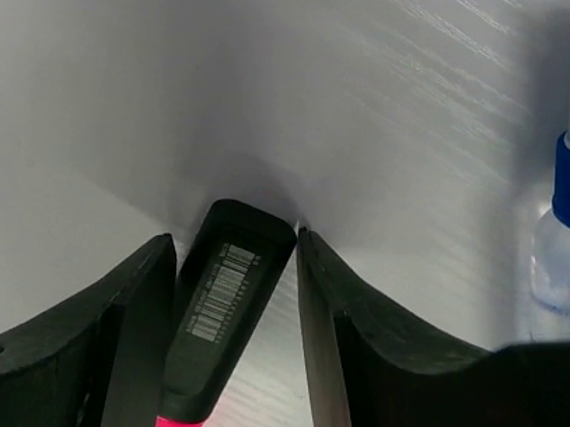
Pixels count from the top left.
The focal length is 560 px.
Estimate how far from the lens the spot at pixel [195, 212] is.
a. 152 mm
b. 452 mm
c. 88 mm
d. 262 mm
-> a.
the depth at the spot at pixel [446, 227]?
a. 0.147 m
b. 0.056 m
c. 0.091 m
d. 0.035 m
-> a.
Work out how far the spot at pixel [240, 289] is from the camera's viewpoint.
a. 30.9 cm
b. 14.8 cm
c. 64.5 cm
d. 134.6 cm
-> b.
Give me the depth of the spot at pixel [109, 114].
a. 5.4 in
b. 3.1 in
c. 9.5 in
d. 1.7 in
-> a.
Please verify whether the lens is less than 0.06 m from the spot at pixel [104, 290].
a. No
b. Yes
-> a.
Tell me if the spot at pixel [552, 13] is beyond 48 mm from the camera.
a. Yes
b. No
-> a.
